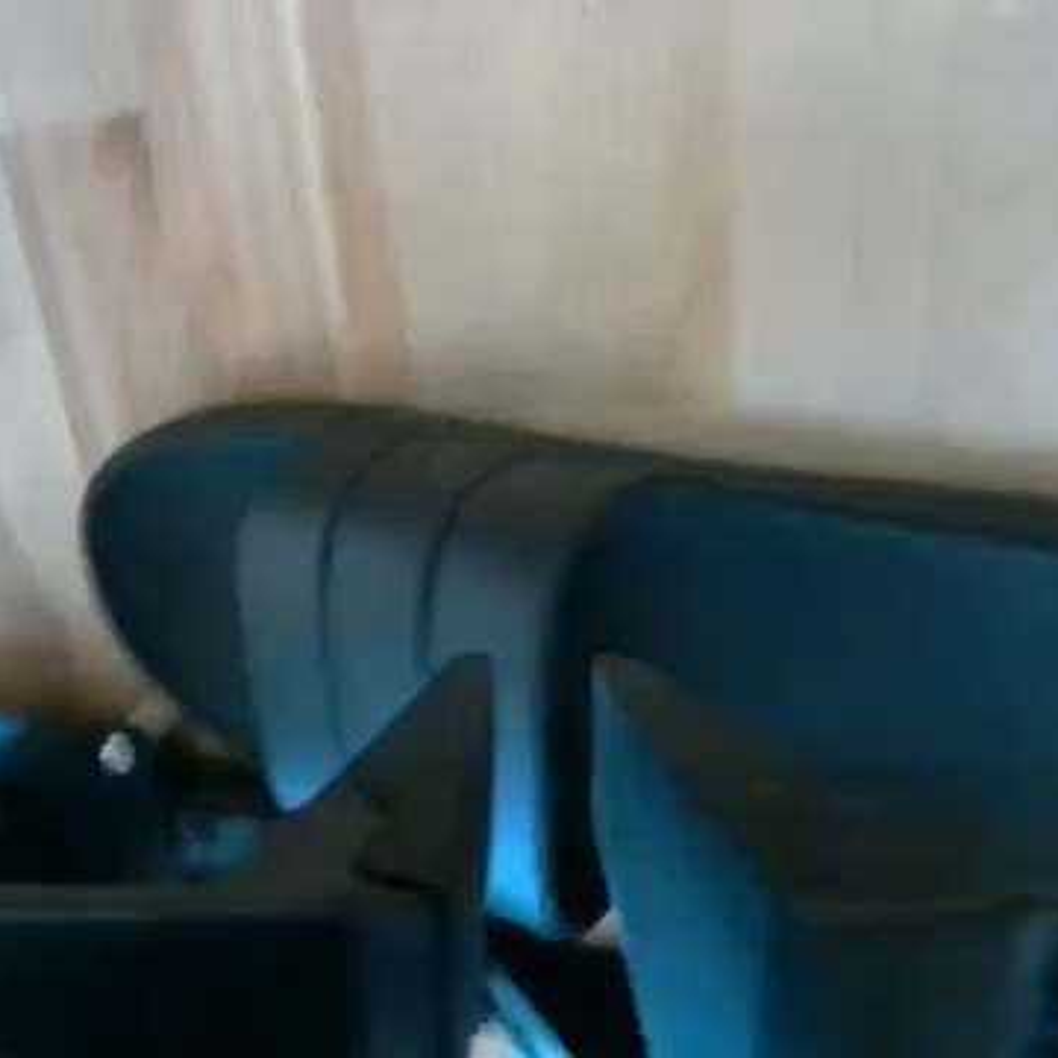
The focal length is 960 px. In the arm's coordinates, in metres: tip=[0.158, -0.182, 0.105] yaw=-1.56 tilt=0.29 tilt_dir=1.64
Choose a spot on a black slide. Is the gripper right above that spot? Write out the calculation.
Black slide: at (1024, 662)
Spot straight below the gripper: (651, 477)
Gap right in the picture ~ 0.076 m
Gap up in the picture ~ -0.035 m
Picture right, in the arm's axes = (cos(yaw), sin(yaw)) = (cos(-1.56), sin(-1.56)) = (0.011, -1.000)
Picture up, in the arm's axes = (-sin(yaw), cos(yaw)) = (1.000, 0.011)
Move = gap right * picture right + gap up * picture up = 0.076 * (0.011, -1.000) + (-0.035) * (1.000, 0.011) = (-0.034, -0.076) m
Goal = tip + move = (0.158, -0.182) + (-0.034, -0.076) = (0.124, -0.258) m
Distance to move = sqrt((-0.034)**2 + (-0.076)**2) = 0.083 m
Lined up (within 0.02 m)? 0.083 >= 0.02, so no
